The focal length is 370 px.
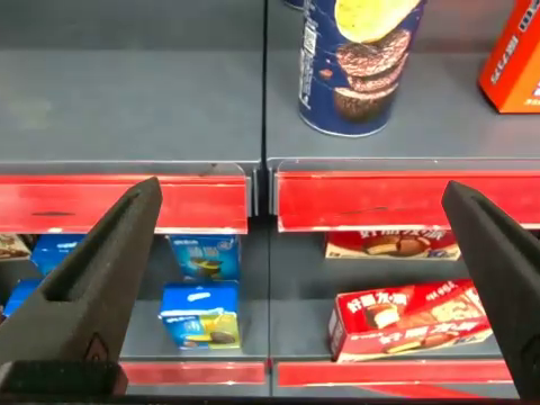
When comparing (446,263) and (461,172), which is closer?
(461,172)

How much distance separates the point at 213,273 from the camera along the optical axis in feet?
1.904

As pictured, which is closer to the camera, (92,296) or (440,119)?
(92,296)

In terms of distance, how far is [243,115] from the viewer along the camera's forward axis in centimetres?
26.3

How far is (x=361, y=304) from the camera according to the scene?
0.478m

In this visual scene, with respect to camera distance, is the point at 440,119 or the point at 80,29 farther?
the point at 80,29

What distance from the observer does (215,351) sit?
1.743 feet

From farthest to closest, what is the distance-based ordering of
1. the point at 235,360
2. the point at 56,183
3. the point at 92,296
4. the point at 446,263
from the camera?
the point at 446,263 > the point at 235,360 > the point at 56,183 > the point at 92,296

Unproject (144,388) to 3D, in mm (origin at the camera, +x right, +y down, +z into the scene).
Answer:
(-185, 275, 546)

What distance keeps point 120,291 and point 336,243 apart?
54.1cm

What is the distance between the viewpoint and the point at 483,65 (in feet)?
0.975

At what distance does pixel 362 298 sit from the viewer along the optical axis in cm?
48.2

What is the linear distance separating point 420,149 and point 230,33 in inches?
7.96

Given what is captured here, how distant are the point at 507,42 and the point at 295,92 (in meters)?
0.149

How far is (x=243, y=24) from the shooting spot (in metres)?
0.343

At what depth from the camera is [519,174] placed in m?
0.228

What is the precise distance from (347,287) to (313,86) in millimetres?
431

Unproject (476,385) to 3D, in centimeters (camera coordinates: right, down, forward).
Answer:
(30.5, 27.0, 53.2)

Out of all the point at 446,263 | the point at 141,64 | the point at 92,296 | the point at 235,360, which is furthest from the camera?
the point at 446,263

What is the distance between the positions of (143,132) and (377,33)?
0.161 metres

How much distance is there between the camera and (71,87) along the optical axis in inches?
11.24

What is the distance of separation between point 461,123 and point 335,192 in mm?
108

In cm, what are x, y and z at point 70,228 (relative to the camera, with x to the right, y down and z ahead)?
(-13.2, 1.8, 24.7)
